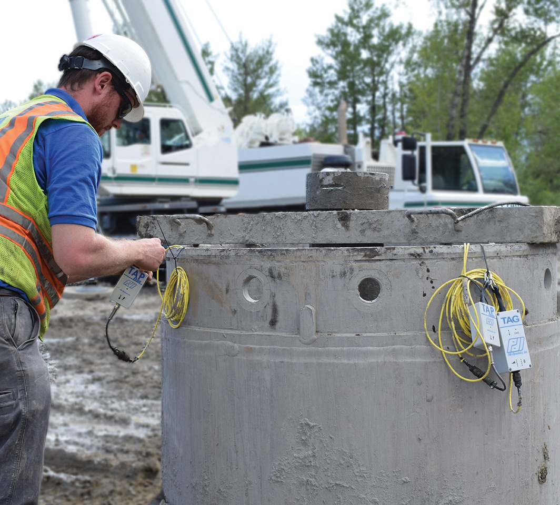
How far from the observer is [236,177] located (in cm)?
1300

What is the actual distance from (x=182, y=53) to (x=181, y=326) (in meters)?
11.3

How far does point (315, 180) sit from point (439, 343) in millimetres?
1034

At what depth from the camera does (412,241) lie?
8.11ft

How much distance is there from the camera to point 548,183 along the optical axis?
2500 centimetres

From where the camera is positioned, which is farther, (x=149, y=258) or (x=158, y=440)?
(x=158, y=440)

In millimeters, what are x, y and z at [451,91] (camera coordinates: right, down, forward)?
(5698, -5348, 20875)

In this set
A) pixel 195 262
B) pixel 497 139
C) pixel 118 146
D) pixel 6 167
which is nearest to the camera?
pixel 6 167

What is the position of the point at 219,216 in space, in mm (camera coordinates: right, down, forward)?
(-257, -150, 2654)

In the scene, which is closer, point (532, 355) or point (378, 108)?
point (532, 355)

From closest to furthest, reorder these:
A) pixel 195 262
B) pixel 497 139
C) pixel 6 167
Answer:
pixel 6 167, pixel 195 262, pixel 497 139

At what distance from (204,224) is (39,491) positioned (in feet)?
3.93

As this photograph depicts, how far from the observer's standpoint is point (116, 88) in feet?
7.57

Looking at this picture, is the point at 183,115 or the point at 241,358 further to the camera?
the point at 183,115

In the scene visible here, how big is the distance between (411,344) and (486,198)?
32.0 feet

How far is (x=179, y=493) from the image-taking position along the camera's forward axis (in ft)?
8.36

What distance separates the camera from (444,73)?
2083 centimetres

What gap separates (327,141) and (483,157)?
1819cm

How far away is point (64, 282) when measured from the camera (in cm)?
232

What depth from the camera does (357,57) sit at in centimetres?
3097

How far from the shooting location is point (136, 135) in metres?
11.7

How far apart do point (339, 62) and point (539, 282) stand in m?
30.4

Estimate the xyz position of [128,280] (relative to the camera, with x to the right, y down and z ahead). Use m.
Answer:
(-0.58, 0.11, 2.40)
